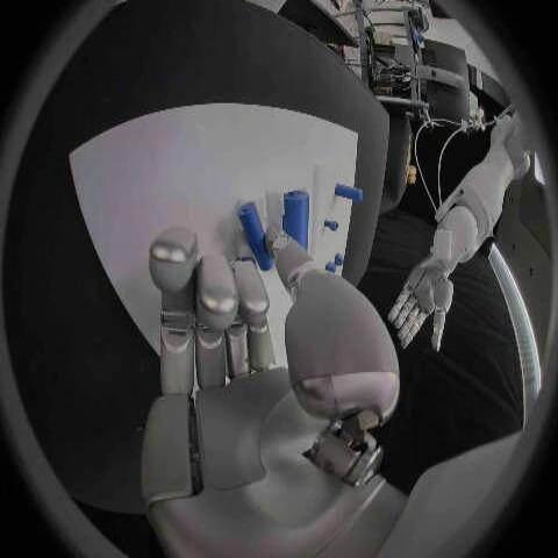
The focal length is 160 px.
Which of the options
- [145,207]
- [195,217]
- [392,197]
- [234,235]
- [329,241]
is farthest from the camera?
[392,197]

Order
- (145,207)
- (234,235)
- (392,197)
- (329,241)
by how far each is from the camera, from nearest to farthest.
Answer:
(145,207) < (234,235) < (329,241) < (392,197)

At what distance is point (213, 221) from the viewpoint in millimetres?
122

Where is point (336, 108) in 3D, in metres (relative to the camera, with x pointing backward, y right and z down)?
(-0.176, 0.096, -0.210)

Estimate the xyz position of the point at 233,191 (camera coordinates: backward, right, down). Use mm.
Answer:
(-124, -35, -60)

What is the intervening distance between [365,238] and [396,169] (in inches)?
42.71

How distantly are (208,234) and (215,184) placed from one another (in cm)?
3.4

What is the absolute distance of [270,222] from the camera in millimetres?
162

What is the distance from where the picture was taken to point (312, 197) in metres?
0.19

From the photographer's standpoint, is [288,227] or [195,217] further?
[288,227]

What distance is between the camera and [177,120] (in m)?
0.07

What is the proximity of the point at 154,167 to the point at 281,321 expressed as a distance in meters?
0.22

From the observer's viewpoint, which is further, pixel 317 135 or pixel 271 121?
pixel 317 135

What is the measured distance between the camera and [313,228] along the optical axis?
0.711 feet

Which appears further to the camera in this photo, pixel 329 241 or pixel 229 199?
pixel 329 241

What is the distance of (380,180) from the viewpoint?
0.47m

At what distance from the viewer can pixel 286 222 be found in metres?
0.15

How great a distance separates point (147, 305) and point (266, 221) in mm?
129

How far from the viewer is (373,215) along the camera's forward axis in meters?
0.51

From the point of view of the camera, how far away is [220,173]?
4.39 inches

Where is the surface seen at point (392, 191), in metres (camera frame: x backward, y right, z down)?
(-1.085, 1.054, -0.624)

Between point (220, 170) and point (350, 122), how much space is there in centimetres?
26.3

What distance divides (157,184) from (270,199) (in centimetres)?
10.5
